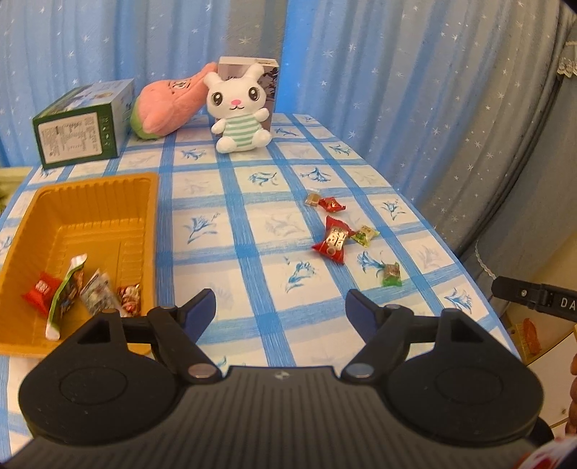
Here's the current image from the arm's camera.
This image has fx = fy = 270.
**Question:** Can you tell me which is farther away, the point at (100, 305) or the point at (448, 216)?
**Answer:** the point at (448, 216)

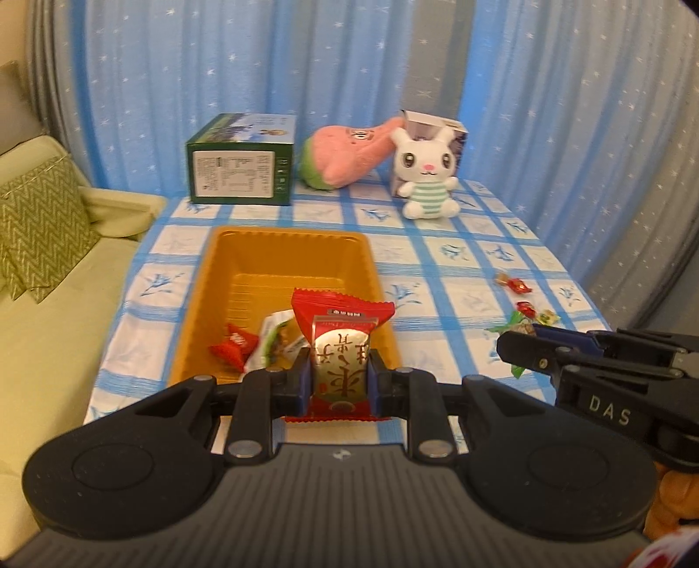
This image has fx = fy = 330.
**Question:** Can you tell me which is farther away, the point at (267, 37) or the point at (549, 195)?
**Answer:** the point at (549, 195)

